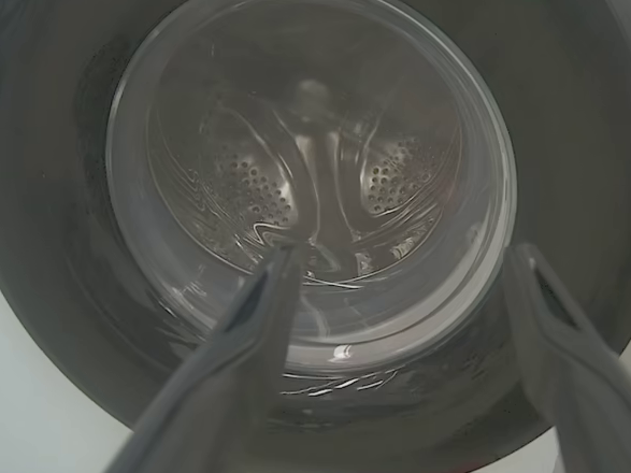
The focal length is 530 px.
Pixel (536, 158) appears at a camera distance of 33 centimetres.
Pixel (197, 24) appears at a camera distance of 37 centimetres.
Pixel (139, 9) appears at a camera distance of 35 centimetres.
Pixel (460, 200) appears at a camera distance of 42 centimetres.
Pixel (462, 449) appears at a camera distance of 42 centimetres.
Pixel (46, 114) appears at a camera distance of 38 centimetres.
